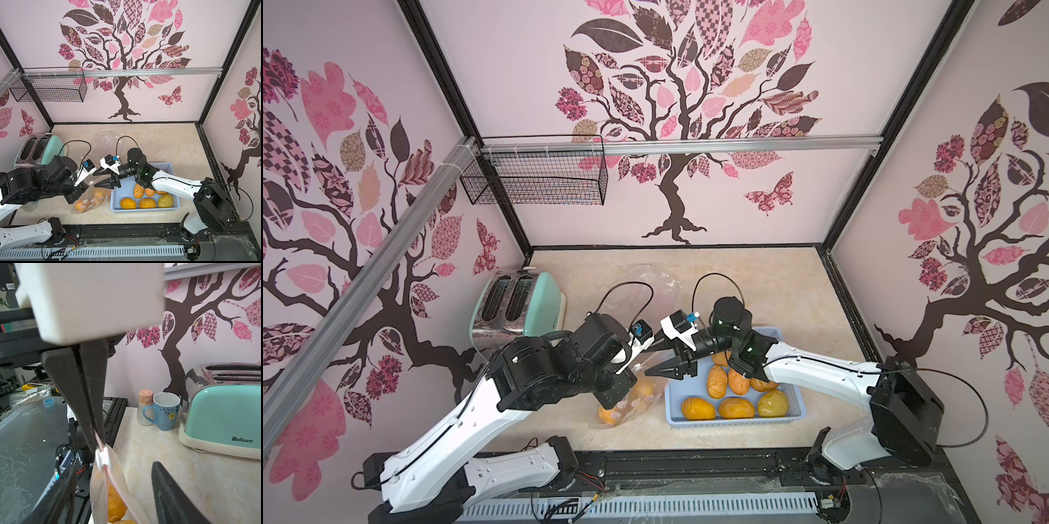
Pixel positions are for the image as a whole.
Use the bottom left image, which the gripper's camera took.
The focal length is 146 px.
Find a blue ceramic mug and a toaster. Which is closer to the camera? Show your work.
Blue ceramic mug: pixel (163, 412), depth ≈ 45.2 cm
Toaster: pixel (250, 418), depth ≈ 34.2 cm
Comparison: 34.2 < 45.2
Answer: toaster
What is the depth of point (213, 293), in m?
0.435
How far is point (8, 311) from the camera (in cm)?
8.6
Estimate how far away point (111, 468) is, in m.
0.111
